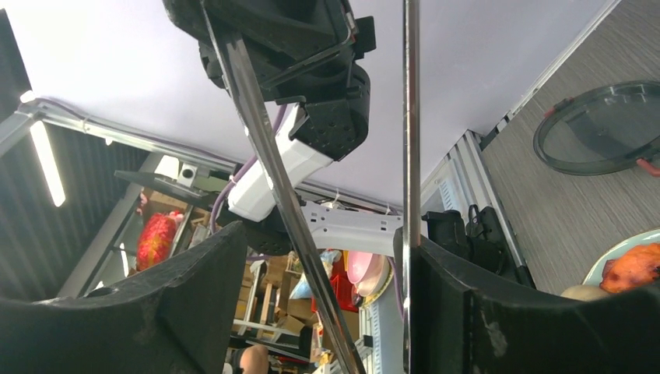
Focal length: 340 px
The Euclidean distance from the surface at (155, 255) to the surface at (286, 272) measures 1447 millimeters.
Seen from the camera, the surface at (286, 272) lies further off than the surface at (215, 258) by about 3658 millimeters.
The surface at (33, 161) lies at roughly 2767 millimeters from the camera.
